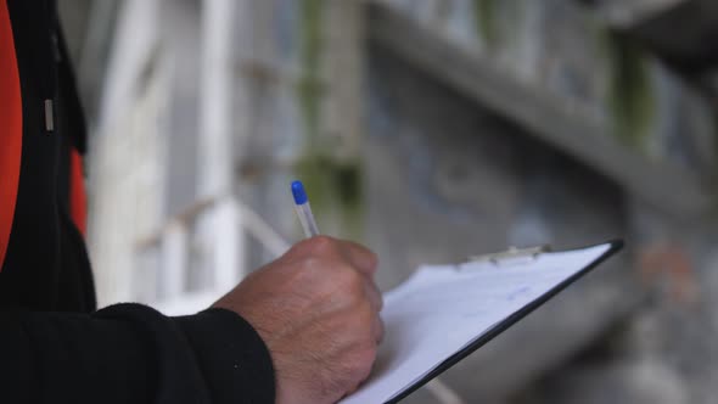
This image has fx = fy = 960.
> Depth reading at the pen at (304,209)?
[A] 66.6 cm [B] 46.8 cm [C] 94.8 cm
[A]
> The metal clipboard clip at (511,256) is how far from the camera?
[A] 225.4 cm [B] 71.3 cm [C] 153.5 cm [D] 104.6 cm
[B]
> Please determine how far apart the metal clipboard clip at (511,256) and the pen at (304,209) are.
[A] 16.2 cm [B] 34.6 cm
[A]
> Find the depth of the point at (129,344).
[A] 162.0 cm [B] 93.2 cm [C] 53.6 cm [D] 30.8 cm
[C]
